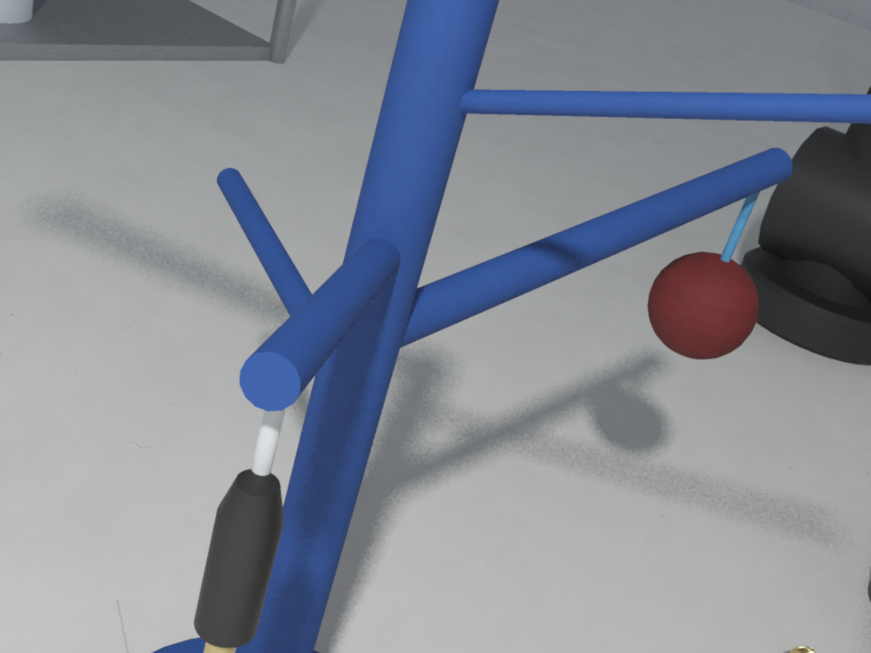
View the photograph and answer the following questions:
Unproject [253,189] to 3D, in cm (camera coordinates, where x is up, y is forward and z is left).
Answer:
(10.3, 76.4, 13.6)

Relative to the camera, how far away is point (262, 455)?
0.166m

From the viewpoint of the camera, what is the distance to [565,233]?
28.9cm

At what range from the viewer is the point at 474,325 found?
0.661m

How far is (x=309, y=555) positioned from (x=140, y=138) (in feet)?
1.958

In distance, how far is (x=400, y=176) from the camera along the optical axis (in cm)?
22.1

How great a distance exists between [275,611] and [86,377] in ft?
0.846

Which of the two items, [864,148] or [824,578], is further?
[864,148]

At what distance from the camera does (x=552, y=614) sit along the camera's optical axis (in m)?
0.437

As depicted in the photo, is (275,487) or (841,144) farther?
(841,144)

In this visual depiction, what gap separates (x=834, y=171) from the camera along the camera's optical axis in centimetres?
75.4

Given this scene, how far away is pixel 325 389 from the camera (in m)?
0.248

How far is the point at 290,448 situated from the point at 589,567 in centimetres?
15.2

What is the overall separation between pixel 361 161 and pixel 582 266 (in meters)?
0.612

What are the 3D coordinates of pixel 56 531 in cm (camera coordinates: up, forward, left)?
(-8.1, 40.3, 15.0)

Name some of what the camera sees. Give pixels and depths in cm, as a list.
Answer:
- ball (703, 306): 35.8 cm

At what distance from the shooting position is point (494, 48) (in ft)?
4.769

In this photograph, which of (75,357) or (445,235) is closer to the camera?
(75,357)
